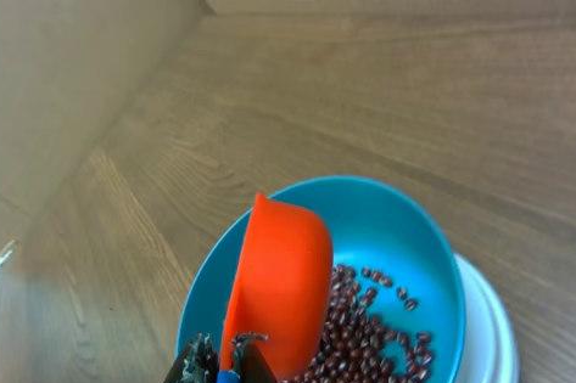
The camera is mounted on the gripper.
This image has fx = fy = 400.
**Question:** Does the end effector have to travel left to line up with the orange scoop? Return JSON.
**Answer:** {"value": false}

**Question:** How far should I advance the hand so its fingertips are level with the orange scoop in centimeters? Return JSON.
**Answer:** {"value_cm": 2.1}

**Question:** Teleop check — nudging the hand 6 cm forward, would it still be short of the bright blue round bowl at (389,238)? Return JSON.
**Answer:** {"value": true}

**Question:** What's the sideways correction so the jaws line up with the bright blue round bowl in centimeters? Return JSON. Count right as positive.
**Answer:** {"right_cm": 9.6}

